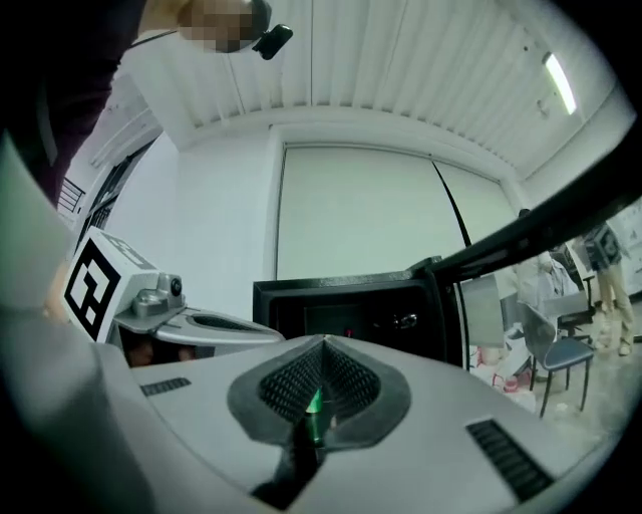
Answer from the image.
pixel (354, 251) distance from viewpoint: 103.0 centimetres
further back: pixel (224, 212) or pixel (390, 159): pixel (390, 159)
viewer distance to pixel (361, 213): 113.6 centimetres
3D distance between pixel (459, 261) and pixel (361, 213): 97.7 centimetres
